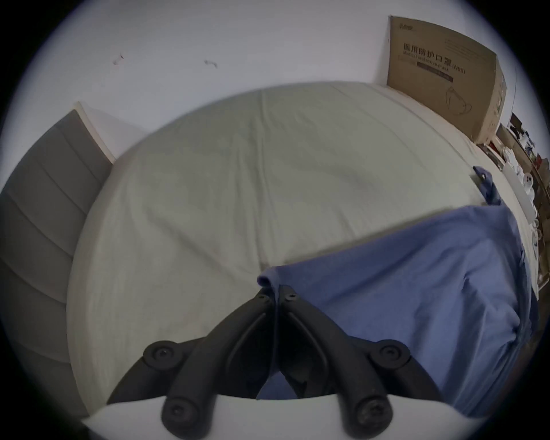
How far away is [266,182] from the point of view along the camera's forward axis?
0.22m

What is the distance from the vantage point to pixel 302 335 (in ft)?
0.21

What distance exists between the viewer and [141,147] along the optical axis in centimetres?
51.9

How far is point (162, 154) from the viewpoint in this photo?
14.66 inches

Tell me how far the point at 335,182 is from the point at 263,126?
0.23 metres

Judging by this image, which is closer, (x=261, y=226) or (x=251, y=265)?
(x=251, y=265)

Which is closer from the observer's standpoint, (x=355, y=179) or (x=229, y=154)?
(x=355, y=179)

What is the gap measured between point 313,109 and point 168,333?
51.9 centimetres

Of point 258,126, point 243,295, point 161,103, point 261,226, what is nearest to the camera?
point 243,295

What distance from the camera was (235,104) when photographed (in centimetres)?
50.7

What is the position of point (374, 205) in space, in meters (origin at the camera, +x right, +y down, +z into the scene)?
(0.118, -0.018, 0.170)

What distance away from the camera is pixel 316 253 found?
0.503 feet

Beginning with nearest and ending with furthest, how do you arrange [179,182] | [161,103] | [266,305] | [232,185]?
1. [266,305]
2. [232,185]
3. [179,182]
4. [161,103]

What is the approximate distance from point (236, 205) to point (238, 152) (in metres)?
0.13

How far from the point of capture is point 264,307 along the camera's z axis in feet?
0.27

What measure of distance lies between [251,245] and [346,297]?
0.11 m

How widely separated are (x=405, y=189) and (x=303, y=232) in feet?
0.52

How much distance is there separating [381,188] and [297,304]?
7.28 inches

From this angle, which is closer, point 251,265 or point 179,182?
point 251,265

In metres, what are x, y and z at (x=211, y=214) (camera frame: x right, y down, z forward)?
(-0.083, -0.008, 0.202)

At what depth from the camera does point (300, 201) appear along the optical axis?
19.0 cm

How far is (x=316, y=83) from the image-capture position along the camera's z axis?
1.797 ft

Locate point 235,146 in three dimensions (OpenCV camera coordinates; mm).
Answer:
(-78, -146, 292)
